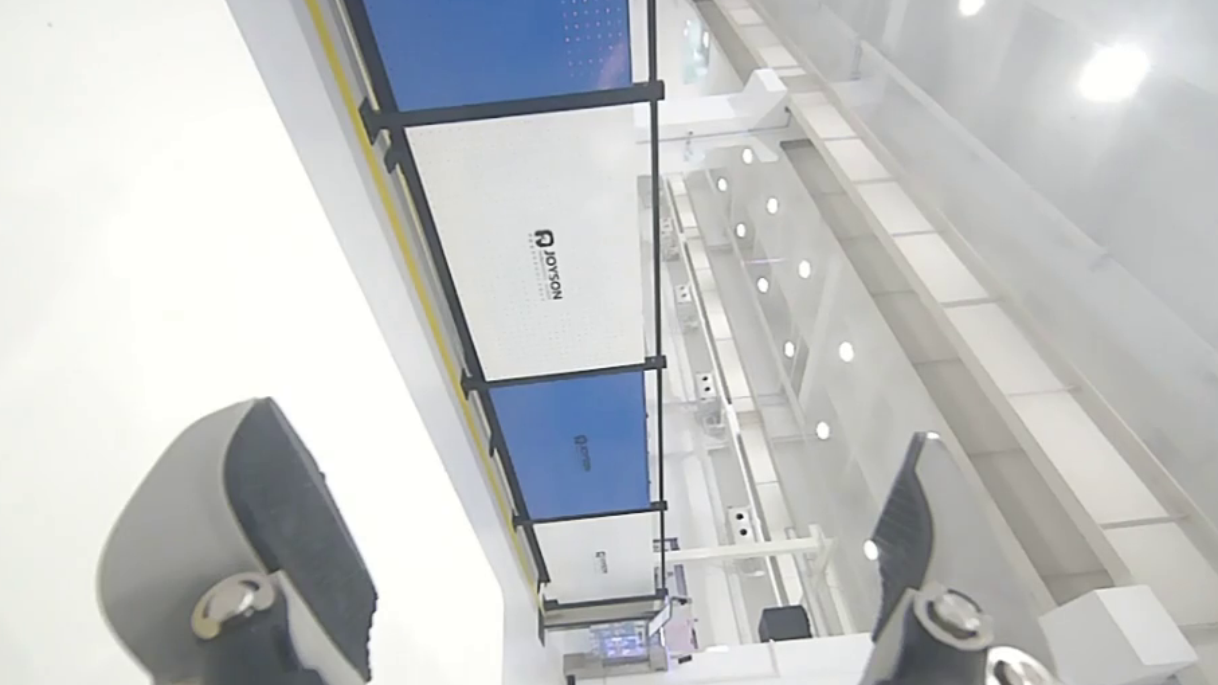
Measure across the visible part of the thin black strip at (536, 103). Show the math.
Real size ≈ 86.2 cm
Opposite edges: (368, 123), (664, 89)
Size in pixels = √((664 − 368)² + (123 − 89)²) = 298 px
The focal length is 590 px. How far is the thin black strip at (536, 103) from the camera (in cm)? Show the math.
Depth = focal length × real size ÷ size in pixels = 590 × 86.2 ÷ 298 = 170.7 cm
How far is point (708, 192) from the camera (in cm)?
592.7
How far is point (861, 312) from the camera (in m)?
4.610
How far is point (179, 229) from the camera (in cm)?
29.6
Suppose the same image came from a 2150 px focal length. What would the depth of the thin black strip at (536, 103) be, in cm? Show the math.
Depth = focal length × real size ÷ size in pixels = 2150 × 86.2 ÷ 298 = 621.9 cm
